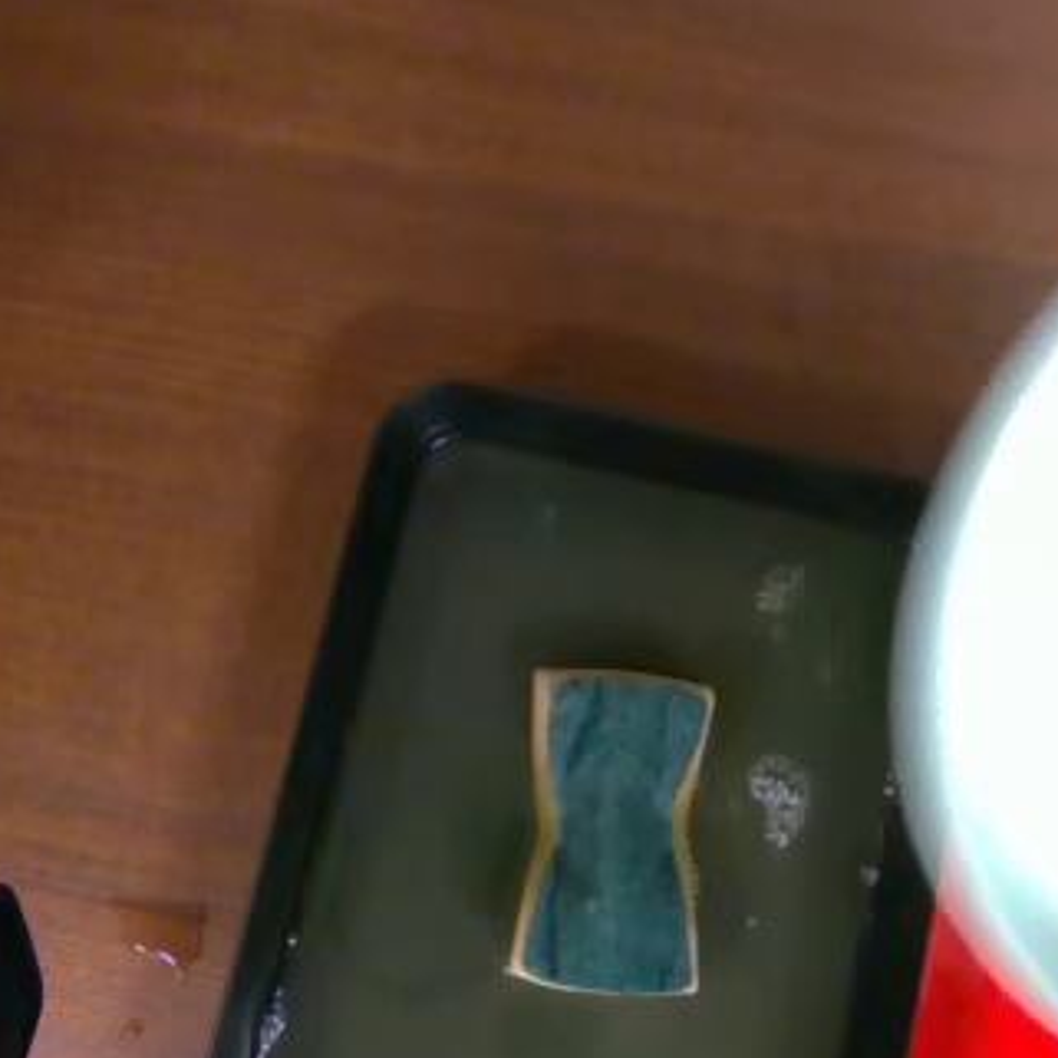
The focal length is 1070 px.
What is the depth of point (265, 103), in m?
0.395
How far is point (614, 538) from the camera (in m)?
0.355
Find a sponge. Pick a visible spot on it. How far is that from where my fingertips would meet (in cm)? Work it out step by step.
Where the fingertips would meet: pixel (557, 937), depth: about 9.5 cm
Sponge: pixel (608, 921), depth: about 30.7 cm
Ahead = object depth - fingertip depth = 30.7 - 9.5 = 21.2 cm
Right of the fingertips: about 1.2 cm
Down from the fingertips: about 7.0 cm
Distance = sqrt(ahead^2 + right^2 + down^2) = sqrt(21.2^2 + 1.2^2 + 7.0^2) = 22.4 cm
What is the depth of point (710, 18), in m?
0.401
